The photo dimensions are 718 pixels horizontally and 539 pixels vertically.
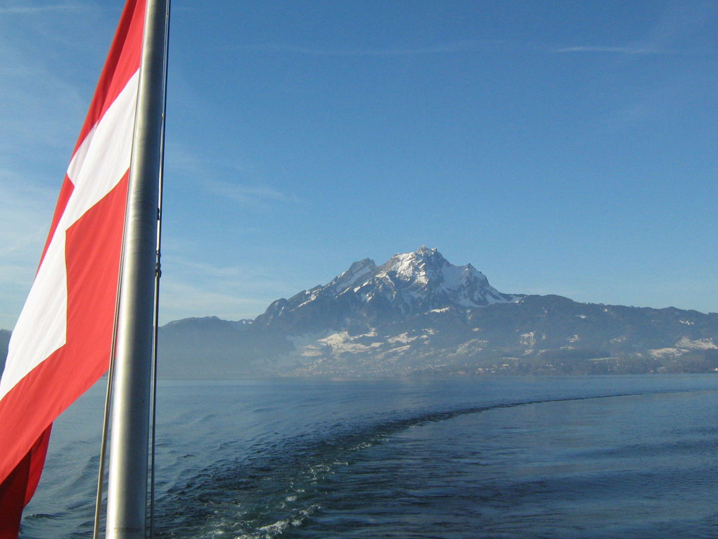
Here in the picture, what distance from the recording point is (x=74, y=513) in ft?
84.9

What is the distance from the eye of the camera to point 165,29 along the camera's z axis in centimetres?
373

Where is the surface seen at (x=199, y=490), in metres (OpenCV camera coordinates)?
(-9.09, 12.62, 30.40)

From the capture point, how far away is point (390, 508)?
87.6 feet

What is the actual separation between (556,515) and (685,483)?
14973 millimetres

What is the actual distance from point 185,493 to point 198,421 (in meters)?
43.0

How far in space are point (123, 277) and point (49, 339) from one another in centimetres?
199

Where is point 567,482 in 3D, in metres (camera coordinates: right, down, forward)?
(13.36, 13.63, 33.68)

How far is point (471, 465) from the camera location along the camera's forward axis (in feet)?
129

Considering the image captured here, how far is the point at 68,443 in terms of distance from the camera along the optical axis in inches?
1926

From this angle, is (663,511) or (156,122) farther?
(663,511)

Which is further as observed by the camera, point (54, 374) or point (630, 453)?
point (630, 453)

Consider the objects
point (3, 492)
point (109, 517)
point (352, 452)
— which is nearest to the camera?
point (109, 517)

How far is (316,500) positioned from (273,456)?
14960 millimetres

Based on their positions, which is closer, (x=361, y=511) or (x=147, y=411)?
(x=147, y=411)

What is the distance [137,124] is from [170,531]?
23.4m

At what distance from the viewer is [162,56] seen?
360 centimetres

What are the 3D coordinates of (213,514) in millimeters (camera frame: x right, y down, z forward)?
(-6882, 11628, 25252)

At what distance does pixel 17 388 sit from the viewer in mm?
4465

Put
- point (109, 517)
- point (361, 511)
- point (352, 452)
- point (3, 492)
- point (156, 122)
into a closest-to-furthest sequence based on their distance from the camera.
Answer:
point (109, 517) < point (156, 122) < point (3, 492) < point (361, 511) < point (352, 452)

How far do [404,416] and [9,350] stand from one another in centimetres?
7493

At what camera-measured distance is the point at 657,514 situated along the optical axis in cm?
2690

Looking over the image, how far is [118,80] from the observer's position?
16.1 ft
